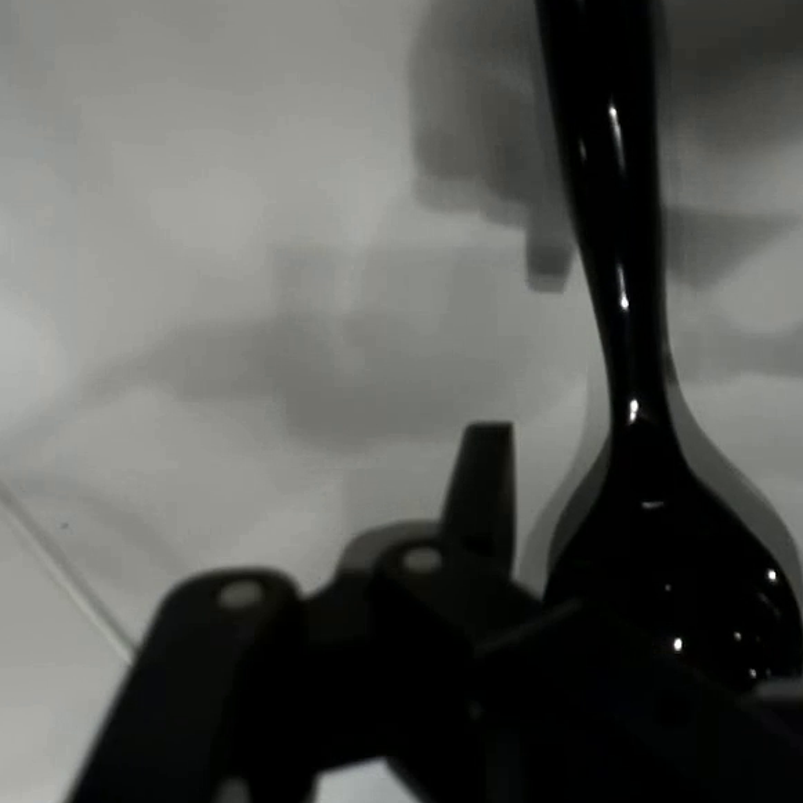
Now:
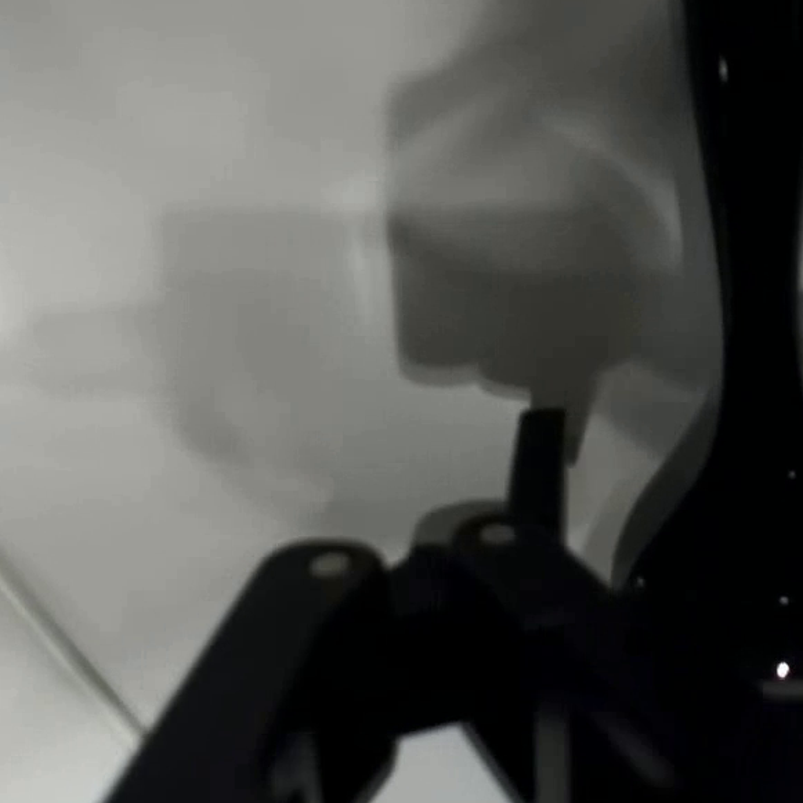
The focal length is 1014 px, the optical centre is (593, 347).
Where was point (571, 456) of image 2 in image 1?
[511, 475]
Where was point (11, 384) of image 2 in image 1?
[76, 435]
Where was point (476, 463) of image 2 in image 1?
[435, 485]
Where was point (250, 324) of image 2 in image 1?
[256, 383]
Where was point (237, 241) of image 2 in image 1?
[242, 321]
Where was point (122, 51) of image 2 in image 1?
[152, 187]
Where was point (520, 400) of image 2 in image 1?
[466, 435]
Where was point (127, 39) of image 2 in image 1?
[156, 178]
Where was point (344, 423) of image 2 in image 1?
[331, 457]
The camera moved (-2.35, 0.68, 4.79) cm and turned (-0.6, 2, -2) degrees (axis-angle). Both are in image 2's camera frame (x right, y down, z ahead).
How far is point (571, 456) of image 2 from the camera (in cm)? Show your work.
Match in image 1: (511, 475)
Lens distortion: small
With the camera's turn undone = (511, 475) rotated by (0.6, -2, 2) degrees = (471, 461)
Parallax in x = 471 - 571 = -100 px
Pixels from centre = 471 - 593 = -122 px
Depth = (focal length · move right - pixels from centre · move ahead) / parallax = (1014 · (-2.35) - (-122) · 4.79) / (-100) = (-2382.9 - (-584.38)) / (-100) = -1798.52 / (-100) = 18.0 cm
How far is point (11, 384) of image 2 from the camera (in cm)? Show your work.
Match in image 1: (76, 435)
Lens distortion: small
With the camera's turn undone = (76, 435) rotated by (0.6, -2, 2) degrees = (28, 407)
Parallax in y = 407 - 384 = 23 px
Pixels from centre = 407 - 347 = 60 px
Depth = (focal length · move down - pixels from centre · move ahead) / parallax = (1014 · 0.68 - 60 · 4.79) / 23 = (689.52 - 287.4) / 23 = 402.12 / 23 = 17.5 cm
